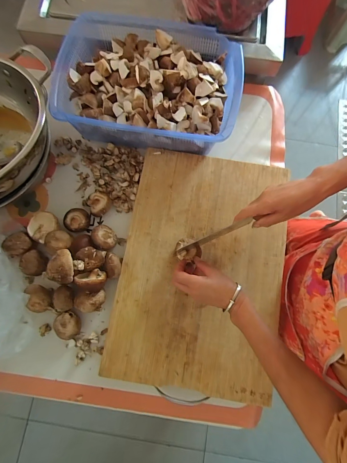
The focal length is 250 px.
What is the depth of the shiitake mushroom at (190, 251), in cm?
51.3
